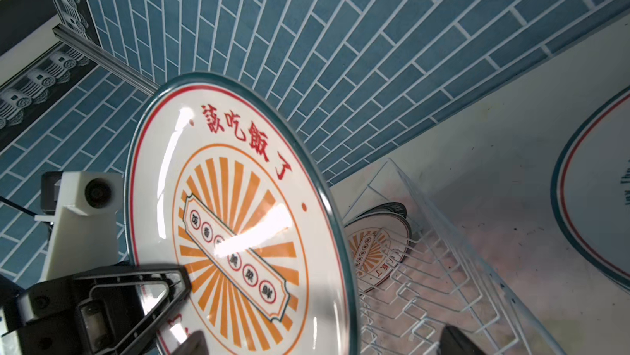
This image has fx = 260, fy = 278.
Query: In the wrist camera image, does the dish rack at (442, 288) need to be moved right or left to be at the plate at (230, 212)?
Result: left
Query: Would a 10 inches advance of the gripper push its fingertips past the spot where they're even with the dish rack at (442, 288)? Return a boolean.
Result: True
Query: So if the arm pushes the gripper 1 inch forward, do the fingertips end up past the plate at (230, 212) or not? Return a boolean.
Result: False
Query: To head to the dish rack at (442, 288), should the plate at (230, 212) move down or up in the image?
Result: down
